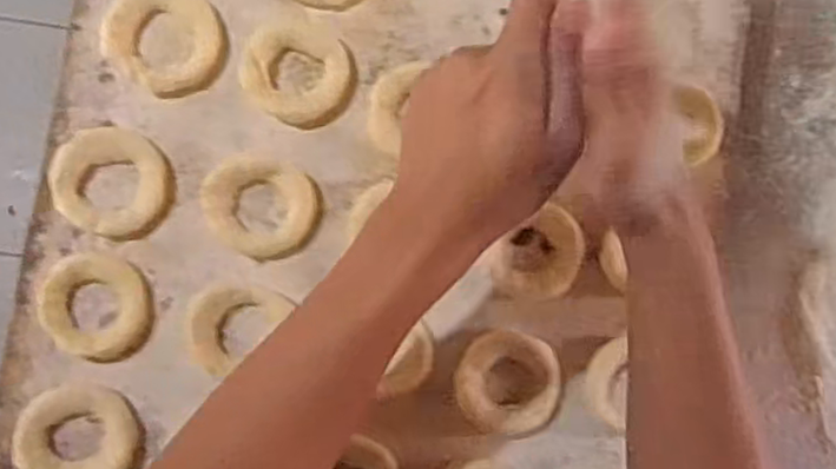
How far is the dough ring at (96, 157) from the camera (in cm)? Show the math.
Opposite edges: (47, 183), (174, 183)
True span ~ 7.5 cm
Apparent span = 174 - 47 = 127 px
Focal length ~ 840 px
Depth = focal length * true span / apparent span = 840 * 7.5 / 127 = 49.6 cm
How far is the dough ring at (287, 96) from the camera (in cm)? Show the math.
Opposite edges: (240, 76), (356, 76)
True span ~ 7.1 cm
Apparent span = 356 - 240 = 116 px
Depth = focal length * true span / apparent span = 840 * 7.1 / 116 = 51.4 cm
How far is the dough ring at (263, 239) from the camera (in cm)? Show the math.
Opposite edges: (202, 205), (321, 205)
True span ~ 7.2 cm
Apparent span = 321 - 202 = 119 px
Depth = focal length * true span / apparent span = 840 * 7.2 / 119 = 50.8 cm
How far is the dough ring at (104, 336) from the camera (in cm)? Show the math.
Opposite edges: (35, 307), (154, 307)
True span ~ 7.0 cm
Apparent span = 154 - 35 = 119 px
Depth = focal length * true span / apparent span = 840 * 7.0 / 119 = 49.4 cm
